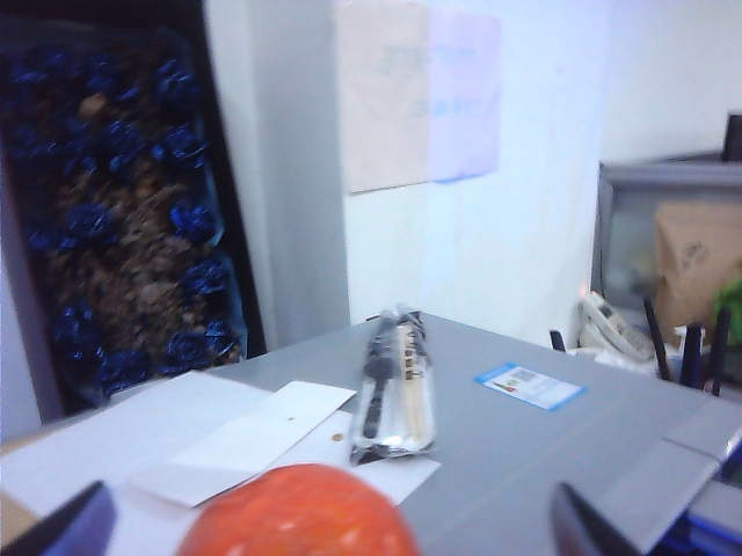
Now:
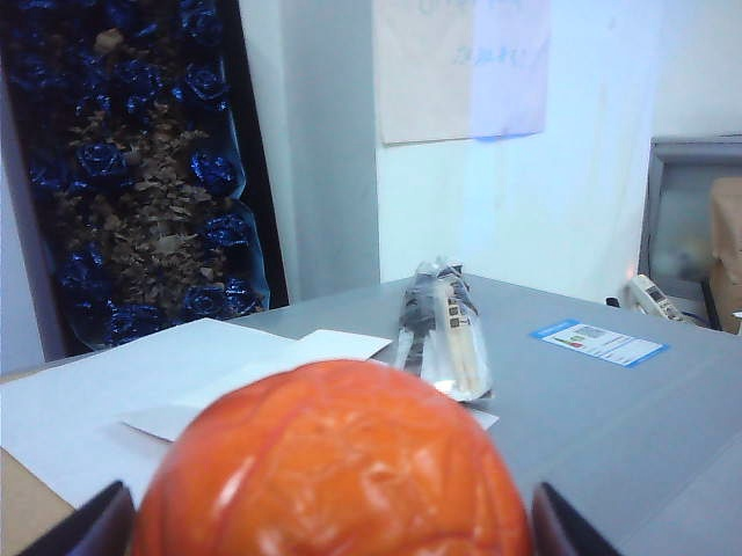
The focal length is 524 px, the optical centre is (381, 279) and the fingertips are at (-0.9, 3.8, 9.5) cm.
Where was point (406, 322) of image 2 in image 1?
[369, 372]
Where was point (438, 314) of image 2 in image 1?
[396, 366]
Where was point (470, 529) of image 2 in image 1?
out of view
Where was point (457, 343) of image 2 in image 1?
[410, 395]
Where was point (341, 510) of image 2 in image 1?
out of view
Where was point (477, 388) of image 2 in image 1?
[423, 440]
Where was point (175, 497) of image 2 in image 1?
out of view
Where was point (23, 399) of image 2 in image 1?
[38, 462]
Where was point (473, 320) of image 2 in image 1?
[426, 371]
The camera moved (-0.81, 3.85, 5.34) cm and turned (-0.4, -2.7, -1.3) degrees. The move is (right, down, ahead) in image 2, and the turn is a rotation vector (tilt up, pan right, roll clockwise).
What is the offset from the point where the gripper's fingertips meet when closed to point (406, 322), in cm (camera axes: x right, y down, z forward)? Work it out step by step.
In image 1: (369, 372)
Lens distortion: small
With the camera's turn undone = (369, 372) rotated by (0.4, 2.7, 1.3) degrees = (392, 368)
Shift in y = 368 - 322 = 46 px
Pixels from centre = 368 - 279 = 89 px
Depth = (focal length · move down - pixels from centre · move ahead) / shift = (524 · 3.85 - 89 · 5.34) / 46 = (2017.4 - 475.26) / 46 = 1542.14 / 46 = 33.5 cm
Right of the camera = (x - centre x) · depth / focal length = (406 - 381) · 33.5 / 524 = 1.6 cm
Down from the camera = (y - centre y) · depth / focal length = (322 - 279) · 33.5 / 524 = 2.7 cm
From the fingertips = (right, down, depth) - fingertips = (1.6, 2.7, 33.5) - (-0.9, 3.8, 9.5) = (2.5, -1.1, 24.0) cm
Between the fingers? no
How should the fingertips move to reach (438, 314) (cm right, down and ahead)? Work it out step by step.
In image 1: (396, 366)
Lens distortion: small
With the camera's turn undone = (396, 366) rotated by (0.4, 2.7, 1.3) degrees = (419, 363)
Shift in y = 363 - 314 = 49 px
Pixels from centre = 363 - 279 = 84 px
Depth = (focal length · move down - pixels from centre · move ahead) / shift = (524 · 3.85 - 84 · 5.34) / 49 = (2017.4 - 448.56) / 49 = 1568.84 / 49 = 32.0 cm
Right of the camera = (x - centre x) · depth / focal length = (438 - 381) · 32.0 / 524 = 3.5 cm
Down from the camera = (y - centre y) · depth / focal length = (314 - 279) · 32.0 / 524 = 2.1 cm
From the fingertips = (right, down, depth) - fingertips = (3.5, 2.1, 32.0) - (-0.9, 3.8, 9.5) = (4.4, -1.7, 22.5) cm
Between the fingers? no
